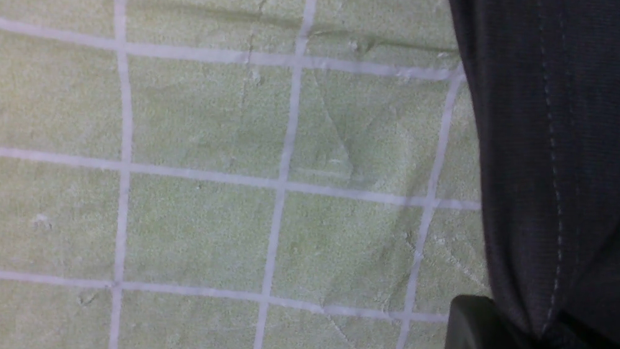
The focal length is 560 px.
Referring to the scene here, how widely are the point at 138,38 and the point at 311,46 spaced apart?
0.05 metres

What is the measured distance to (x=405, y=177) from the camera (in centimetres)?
17.7

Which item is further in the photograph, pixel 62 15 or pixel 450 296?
pixel 450 296

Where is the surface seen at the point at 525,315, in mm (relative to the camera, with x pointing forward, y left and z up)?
(107, -40, -26)

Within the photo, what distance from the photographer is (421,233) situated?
0.598ft

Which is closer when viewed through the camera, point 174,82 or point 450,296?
point 174,82

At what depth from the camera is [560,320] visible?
0.353 ft

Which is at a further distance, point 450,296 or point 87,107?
point 450,296

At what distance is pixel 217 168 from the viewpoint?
0.17 metres

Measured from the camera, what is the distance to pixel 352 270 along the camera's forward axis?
0.599ft

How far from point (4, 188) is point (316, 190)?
0.09 meters

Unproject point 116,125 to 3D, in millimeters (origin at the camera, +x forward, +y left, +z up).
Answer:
(163, 57, 14)

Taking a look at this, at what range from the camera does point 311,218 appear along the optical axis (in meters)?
0.18

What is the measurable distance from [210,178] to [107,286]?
0.05 meters

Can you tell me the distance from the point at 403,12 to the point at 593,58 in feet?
0.17

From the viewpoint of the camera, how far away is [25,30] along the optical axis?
0.15 metres

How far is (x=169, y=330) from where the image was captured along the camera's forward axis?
18.2 cm

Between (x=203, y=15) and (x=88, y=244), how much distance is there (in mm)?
78

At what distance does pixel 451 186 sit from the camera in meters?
0.18

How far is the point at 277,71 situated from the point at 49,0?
0.211 ft

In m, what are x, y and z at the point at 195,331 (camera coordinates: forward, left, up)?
(0.183, 0.038, -0.052)
